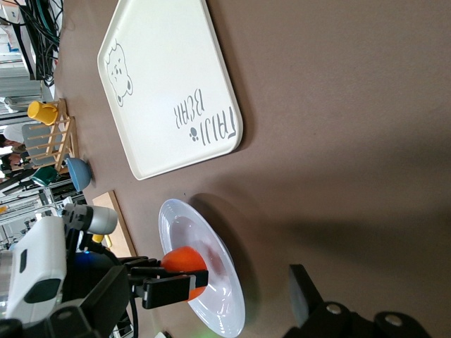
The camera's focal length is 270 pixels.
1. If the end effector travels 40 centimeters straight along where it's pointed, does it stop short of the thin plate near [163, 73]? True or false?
False
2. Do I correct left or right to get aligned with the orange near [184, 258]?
Left
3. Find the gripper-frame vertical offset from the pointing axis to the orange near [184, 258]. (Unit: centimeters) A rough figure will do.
9 centimeters down
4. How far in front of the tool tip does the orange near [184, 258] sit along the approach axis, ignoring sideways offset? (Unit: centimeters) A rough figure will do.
22 centimeters
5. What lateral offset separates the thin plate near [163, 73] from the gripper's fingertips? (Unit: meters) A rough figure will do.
0.08 meters to the left
